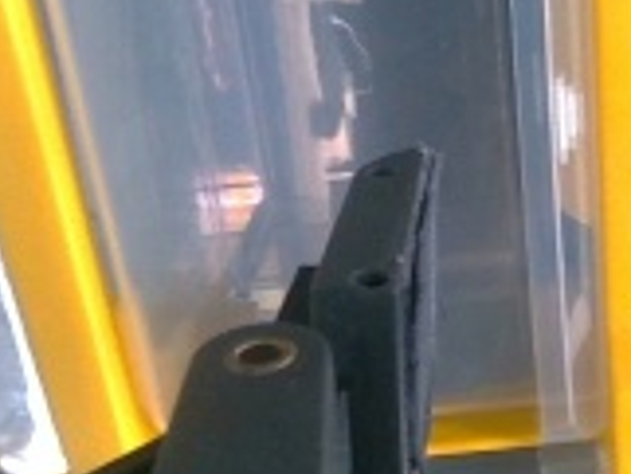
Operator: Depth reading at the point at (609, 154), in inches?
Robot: 5
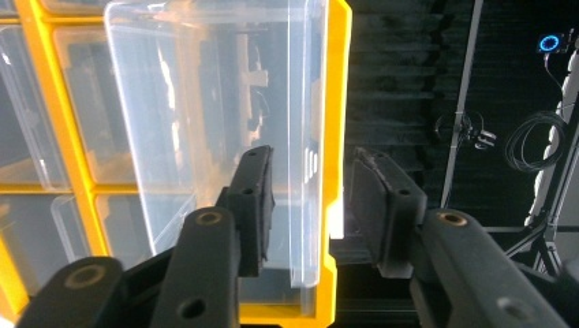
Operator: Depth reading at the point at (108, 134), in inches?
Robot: 9
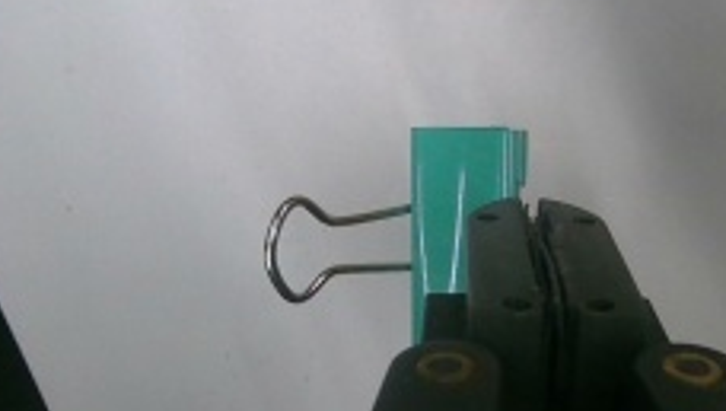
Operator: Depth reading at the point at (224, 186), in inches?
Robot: 8
